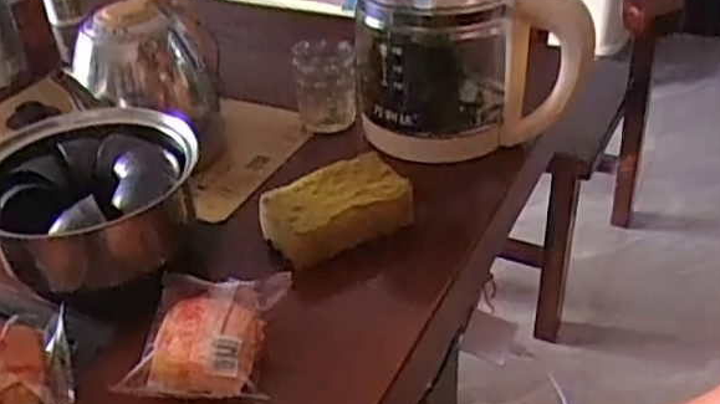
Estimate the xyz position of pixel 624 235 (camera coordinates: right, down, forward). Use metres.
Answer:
(0.666, 0.084, 1.923)

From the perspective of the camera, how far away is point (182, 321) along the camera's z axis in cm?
48.8

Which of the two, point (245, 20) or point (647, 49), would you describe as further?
point (647, 49)

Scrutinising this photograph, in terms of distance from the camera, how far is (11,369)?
18.80 inches

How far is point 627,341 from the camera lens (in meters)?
1.53

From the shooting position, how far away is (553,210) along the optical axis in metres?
1.52

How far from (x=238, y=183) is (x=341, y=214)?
0.659ft

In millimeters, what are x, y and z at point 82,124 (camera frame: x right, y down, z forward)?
(-214, -59, 588)

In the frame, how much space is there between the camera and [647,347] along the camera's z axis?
1.52 meters

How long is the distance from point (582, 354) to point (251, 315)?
1108mm

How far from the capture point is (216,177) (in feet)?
2.46

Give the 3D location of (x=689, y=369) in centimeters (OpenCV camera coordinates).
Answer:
(66.1, 33.7, 153.5)

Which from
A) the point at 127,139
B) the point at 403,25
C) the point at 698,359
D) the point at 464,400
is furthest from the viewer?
the point at 698,359

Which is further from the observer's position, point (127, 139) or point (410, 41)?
point (410, 41)

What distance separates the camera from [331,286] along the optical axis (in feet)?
2.22

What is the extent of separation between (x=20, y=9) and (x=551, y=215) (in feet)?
3.33

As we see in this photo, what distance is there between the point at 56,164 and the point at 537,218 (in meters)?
1.04

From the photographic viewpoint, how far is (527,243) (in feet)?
4.91

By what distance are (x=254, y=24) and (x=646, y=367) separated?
1027 millimetres

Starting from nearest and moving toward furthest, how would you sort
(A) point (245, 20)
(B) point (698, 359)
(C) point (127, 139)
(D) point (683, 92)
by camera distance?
(C) point (127, 139) → (A) point (245, 20) → (B) point (698, 359) → (D) point (683, 92)

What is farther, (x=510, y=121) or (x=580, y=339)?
(x=580, y=339)

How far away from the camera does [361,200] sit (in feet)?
1.98

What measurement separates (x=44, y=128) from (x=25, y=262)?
109mm
